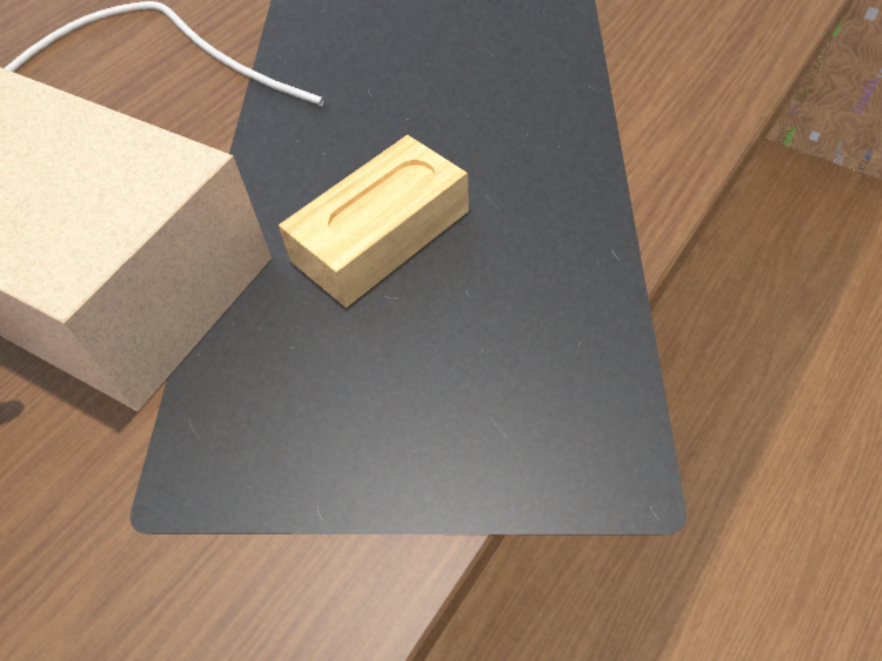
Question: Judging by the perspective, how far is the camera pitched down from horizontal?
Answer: 55 degrees.

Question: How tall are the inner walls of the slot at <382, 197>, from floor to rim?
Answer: 4 millimetres.

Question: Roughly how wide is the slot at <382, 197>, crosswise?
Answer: 24 millimetres.

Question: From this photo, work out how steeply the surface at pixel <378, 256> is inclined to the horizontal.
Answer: 90 degrees.

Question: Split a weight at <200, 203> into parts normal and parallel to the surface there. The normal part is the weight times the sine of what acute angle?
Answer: 0 degrees.

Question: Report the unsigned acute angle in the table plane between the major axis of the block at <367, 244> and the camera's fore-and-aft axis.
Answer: 49 degrees.

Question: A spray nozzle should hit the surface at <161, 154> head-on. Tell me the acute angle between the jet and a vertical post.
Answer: 0 degrees.

